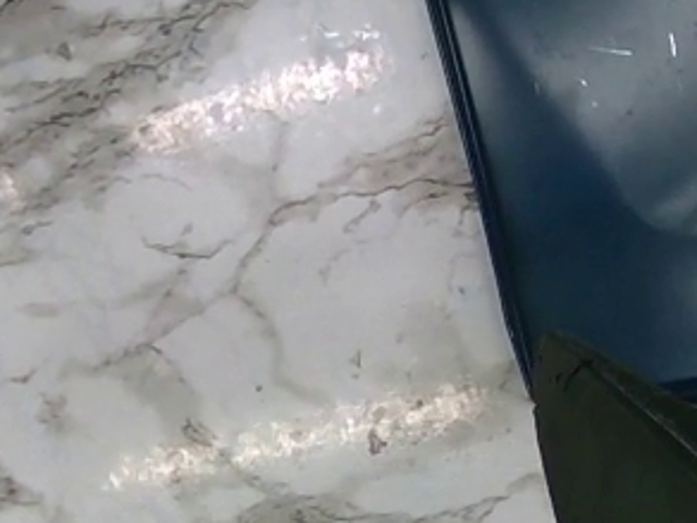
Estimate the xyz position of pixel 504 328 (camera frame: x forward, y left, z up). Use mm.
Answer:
(322, -53, -22)

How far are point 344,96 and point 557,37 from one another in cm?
7.2

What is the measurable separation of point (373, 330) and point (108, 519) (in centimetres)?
13.6

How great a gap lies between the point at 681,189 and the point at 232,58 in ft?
0.51

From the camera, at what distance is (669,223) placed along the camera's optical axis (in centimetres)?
30.3

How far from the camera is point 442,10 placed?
1.002 feet

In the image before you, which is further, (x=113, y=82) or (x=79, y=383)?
(x=79, y=383)

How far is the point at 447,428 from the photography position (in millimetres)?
333

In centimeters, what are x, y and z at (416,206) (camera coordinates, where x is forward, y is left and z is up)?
(32.2, -2.3, 1.9)

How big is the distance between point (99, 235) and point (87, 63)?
0.211 feet

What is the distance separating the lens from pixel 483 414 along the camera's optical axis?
0.33 meters

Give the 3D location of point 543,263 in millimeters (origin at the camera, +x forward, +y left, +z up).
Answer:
(313, -64, -1)

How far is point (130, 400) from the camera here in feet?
1.18

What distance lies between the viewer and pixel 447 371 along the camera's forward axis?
1.082ft

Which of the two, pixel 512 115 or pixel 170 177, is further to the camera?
pixel 170 177

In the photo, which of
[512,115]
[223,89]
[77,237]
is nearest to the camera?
[512,115]

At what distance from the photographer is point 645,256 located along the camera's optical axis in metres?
0.31

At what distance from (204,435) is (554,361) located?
237mm

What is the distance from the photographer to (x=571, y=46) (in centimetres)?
30.0

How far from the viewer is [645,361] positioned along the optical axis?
0.31m

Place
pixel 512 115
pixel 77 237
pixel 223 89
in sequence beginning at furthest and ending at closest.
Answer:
pixel 77 237 → pixel 223 89 → pixel 512 115

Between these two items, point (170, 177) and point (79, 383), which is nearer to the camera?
point (170, 177)

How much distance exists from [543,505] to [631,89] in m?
0.14
